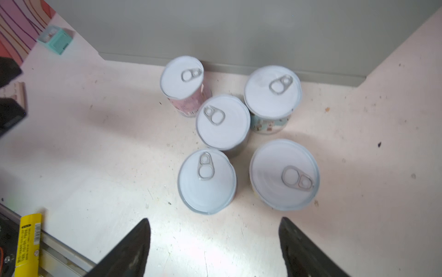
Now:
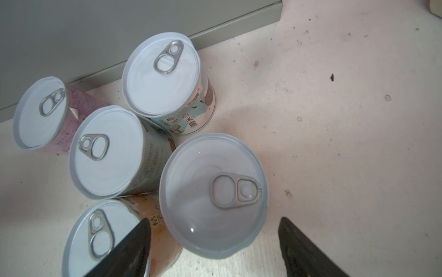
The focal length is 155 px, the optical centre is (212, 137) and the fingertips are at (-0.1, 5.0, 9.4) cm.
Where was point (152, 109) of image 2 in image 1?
[258, 110]
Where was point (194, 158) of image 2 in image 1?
[278, 151]
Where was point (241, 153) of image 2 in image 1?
[308, 161]
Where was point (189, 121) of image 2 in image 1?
[268, 126]
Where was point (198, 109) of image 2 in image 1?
[280, 122]
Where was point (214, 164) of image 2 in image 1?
[291, 159]
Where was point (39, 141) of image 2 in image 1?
[175, 95]
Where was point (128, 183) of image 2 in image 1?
[231, 147]
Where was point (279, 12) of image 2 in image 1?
[360, 82]
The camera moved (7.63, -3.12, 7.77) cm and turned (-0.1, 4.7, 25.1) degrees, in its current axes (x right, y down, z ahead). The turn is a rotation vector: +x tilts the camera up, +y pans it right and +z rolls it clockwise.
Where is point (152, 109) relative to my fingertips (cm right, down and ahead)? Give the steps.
In image 1: (258, 110)
Lens distortion: small
With the camera's turn undone = (258, 110) rotated by (0.1, -4.7, -25.1) degrees = (229, 96)
Disparity in x = 229 − 152 = 77 px
Pixels from centre = 229 − 212 = 17 px
Depth = (focal length × move right − pixels from centre × move ahead) / disparity = (155 × 7.63 − 17 × 7.77) / 77 = (1182.65 − 132.09) / 77 = 1050.56 / 77 = 13.6 cm
Right of the camera ≈ -5.2 cm
Down from the camera ≈ -2.3 cm
From the fingertips = (right, down, depth) − fingertips = (-5.2, -2.3, 13.6) − (-0.1, 5.0, 9.4) = (-5.1, -7.3, 4.2) cm
Between the fingers? no
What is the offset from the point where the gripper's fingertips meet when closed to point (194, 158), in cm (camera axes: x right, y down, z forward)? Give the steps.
In image 1: (278, 151)
Lens distortion: small
With the camera's turn undone = (278, 151) rotated by (0.1, -4.7, -25.1) degrees = (263, 125)
Disparity in x = 263 − 194 = 69 px
Pixels from centre = 263 − 212 = 51 px
Depth = (focal length × move right − pixels from centre × move ahead) / disparity = (155 × 7.63 − 51 × 7.77) / 69 = (1182.65 − 396.27) / 69 = 786.38 / 69 = 11.4 cm
Right of the camera = (x − centre x) × depth / focal length = (194 − 212) × 11.4 / 155 = -1.3 cm
Down from the camera = (y − centre y) × depth / focal length = (158 − 137) × 11.4 / 155 = 1.5 cm
From the fingertips = (right, down, depth) − fingertips = (-1.3, 1.5, 11.4) − (-0.1, 5.0, 9.4) = (-1.2, -3.5, 2.0) cm
Between the fingers? no
